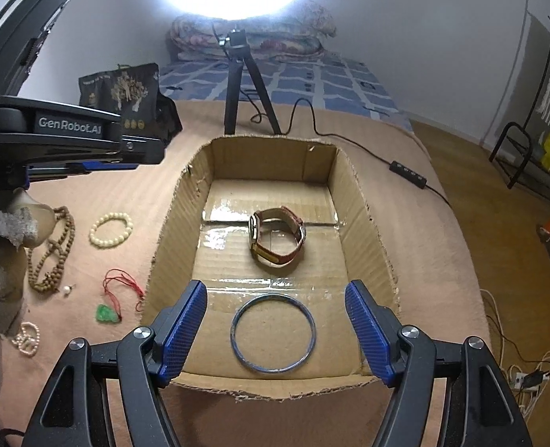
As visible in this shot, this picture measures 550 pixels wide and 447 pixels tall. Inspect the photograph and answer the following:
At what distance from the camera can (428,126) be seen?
1.401 m

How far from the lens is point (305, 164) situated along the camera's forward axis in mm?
305

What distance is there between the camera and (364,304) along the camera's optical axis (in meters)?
0.089

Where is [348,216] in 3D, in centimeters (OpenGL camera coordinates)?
(7.8, 0.7, -25.1)

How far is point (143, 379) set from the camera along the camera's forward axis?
50 mm

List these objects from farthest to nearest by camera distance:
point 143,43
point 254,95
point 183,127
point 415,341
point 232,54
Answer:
point 143,43, point 254,95, point 183,127, point 232,54, point 415,341

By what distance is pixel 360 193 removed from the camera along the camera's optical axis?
229mm

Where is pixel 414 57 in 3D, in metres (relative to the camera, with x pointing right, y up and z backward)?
(0.893, 1.057, -1.101)

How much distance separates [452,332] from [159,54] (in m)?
1.345

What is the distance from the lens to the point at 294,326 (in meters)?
0.194

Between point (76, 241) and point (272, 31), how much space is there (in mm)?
1054

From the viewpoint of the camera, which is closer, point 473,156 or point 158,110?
point 158,110

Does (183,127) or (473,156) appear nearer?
(183,127)

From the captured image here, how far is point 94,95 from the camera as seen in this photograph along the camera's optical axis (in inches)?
13.02

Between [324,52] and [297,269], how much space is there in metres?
1.051

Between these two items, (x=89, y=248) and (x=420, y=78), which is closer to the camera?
(x=89, y=248)

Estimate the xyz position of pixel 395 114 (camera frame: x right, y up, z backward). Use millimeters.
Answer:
(346, 313, -592)

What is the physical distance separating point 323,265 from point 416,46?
1.636 m

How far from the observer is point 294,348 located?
0.181 metres

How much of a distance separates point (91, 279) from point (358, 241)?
0.286 m

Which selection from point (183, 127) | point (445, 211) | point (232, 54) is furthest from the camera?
point (183, 127)

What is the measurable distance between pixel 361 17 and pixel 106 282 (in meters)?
1.656

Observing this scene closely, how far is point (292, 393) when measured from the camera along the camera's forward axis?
11.4 cm
